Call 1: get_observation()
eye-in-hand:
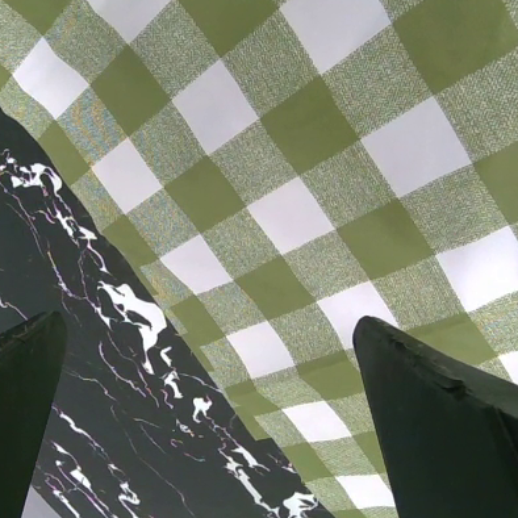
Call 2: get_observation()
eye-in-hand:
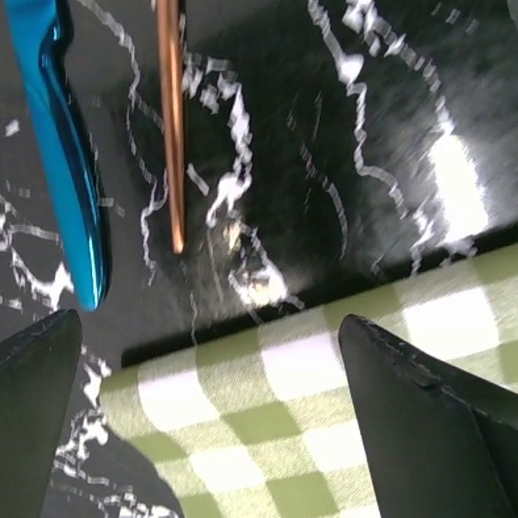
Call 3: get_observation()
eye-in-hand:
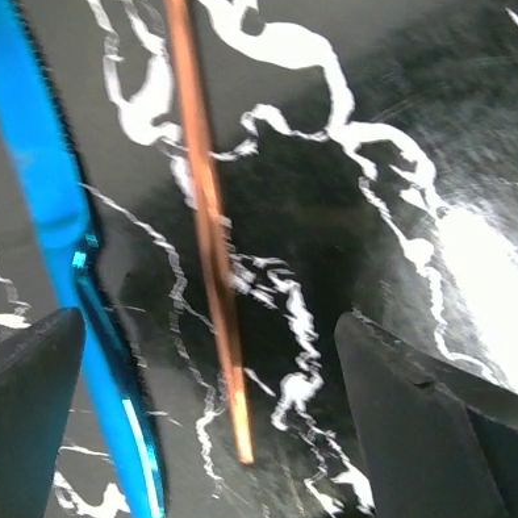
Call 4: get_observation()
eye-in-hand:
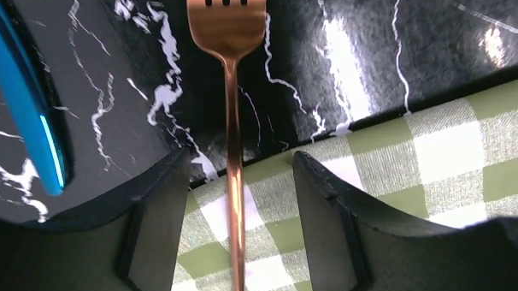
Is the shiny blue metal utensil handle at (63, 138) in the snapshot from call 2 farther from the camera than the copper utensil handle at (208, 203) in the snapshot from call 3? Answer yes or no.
yes
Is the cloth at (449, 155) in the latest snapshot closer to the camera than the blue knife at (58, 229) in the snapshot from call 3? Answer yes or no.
yes
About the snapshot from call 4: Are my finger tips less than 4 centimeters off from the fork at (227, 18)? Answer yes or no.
no
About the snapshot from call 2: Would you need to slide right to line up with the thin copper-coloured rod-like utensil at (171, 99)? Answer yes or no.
no
